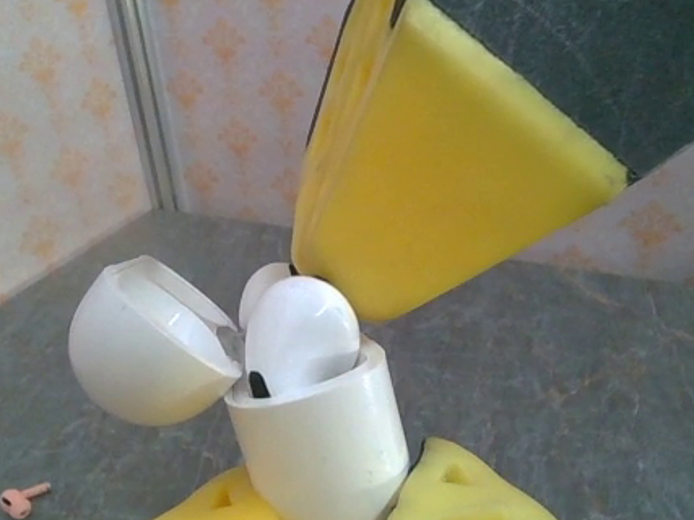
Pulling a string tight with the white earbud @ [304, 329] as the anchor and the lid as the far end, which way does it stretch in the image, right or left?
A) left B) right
A)
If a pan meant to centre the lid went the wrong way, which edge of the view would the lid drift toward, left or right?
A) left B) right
A)
